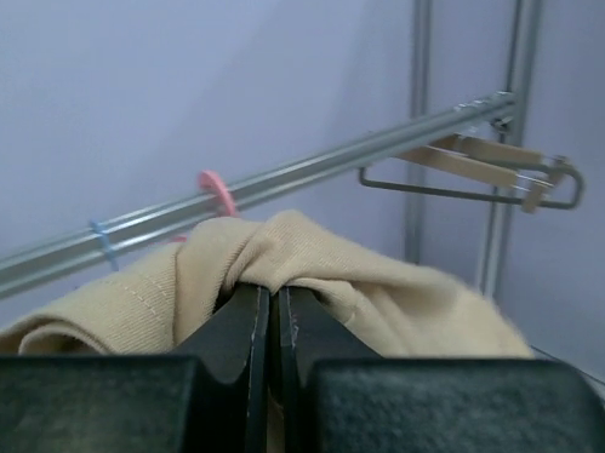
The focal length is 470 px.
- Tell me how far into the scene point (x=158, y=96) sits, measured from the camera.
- Around 73.0 cm.
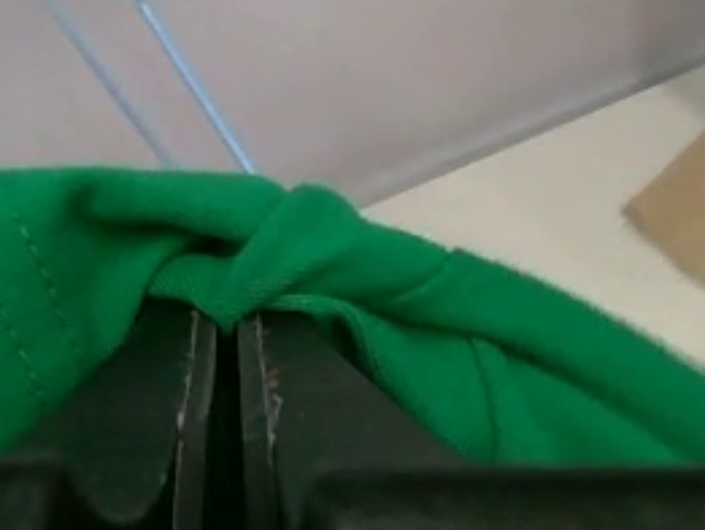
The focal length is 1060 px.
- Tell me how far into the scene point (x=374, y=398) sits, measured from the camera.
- Around 9.3 cm.
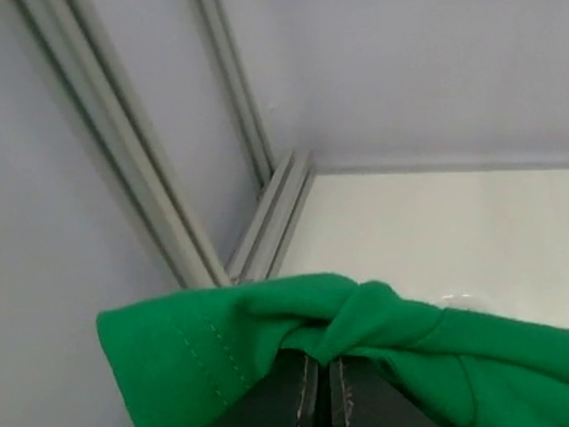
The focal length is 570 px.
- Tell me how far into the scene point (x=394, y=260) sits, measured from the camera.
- Around 64.8 cm.
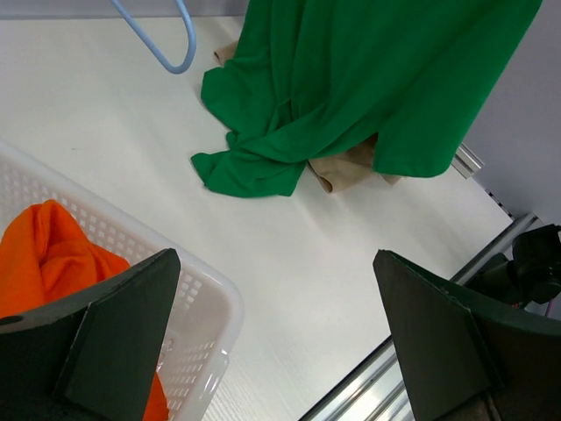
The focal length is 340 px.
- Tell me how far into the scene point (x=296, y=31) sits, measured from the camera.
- Around 53.7 cm.
